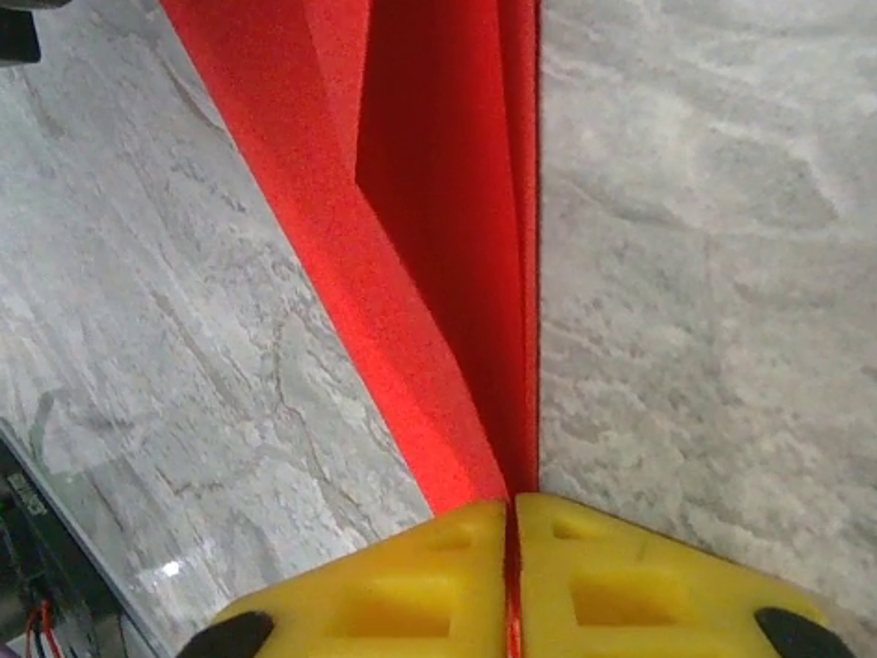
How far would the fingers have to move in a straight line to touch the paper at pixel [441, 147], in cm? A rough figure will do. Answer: Something like 5 centimeters.
